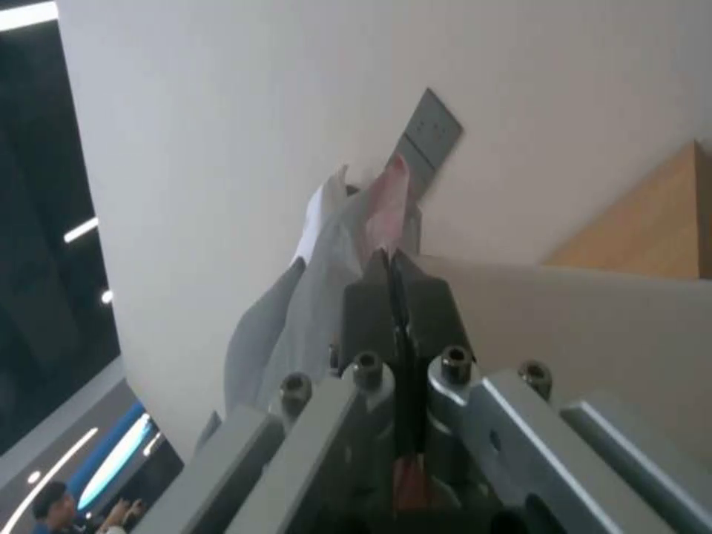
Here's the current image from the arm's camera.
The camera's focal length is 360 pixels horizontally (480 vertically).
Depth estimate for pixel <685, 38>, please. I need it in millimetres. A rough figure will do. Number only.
446
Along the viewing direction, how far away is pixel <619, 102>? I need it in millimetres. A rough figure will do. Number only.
506
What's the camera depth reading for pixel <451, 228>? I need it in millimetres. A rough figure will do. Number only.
738
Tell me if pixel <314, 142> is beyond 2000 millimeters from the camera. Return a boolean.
false
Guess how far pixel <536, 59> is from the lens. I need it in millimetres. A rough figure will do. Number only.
539
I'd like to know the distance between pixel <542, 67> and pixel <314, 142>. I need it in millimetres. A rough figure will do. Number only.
464
